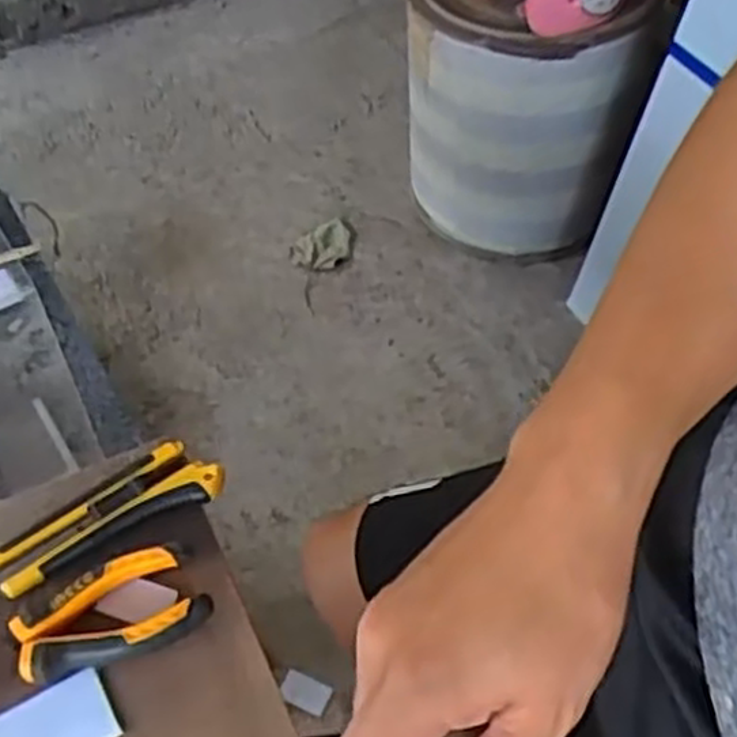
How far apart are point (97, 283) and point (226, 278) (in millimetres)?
224

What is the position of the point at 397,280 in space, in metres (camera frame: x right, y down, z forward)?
(0.051, -0.153, 1.695)

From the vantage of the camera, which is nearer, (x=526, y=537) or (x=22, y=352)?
(x=526, y=537)

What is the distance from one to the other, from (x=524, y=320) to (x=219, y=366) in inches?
20.03

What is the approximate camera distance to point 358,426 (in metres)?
1.507

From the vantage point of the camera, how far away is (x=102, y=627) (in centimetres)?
50.8

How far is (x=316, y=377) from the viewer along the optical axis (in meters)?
1.563

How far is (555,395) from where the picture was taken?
1.240ft

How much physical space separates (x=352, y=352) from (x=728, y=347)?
4.020ft

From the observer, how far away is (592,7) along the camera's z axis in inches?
54.05

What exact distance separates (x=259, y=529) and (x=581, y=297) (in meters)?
0.629

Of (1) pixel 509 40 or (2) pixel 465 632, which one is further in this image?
(1) pixel 509 40

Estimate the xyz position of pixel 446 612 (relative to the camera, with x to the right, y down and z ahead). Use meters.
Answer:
(0.026, 0.082, 0.333)

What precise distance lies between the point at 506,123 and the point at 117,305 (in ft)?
2.353

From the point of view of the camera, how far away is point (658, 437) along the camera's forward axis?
1.172 feet

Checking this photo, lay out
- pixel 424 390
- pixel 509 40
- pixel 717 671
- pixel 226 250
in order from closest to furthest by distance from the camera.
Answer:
pixel 717 671, pixel 509 40, pixel 424 390, pixel 226 250

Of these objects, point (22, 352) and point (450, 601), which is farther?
point (22, 352)

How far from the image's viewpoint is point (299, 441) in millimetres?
1494

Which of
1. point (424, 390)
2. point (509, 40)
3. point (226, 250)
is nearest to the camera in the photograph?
point (509, 40)

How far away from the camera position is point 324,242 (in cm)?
175.0

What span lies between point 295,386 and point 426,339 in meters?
0.235

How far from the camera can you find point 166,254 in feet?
5.697

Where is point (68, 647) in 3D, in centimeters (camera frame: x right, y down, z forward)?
(-14.9, 13.8, 48.8)
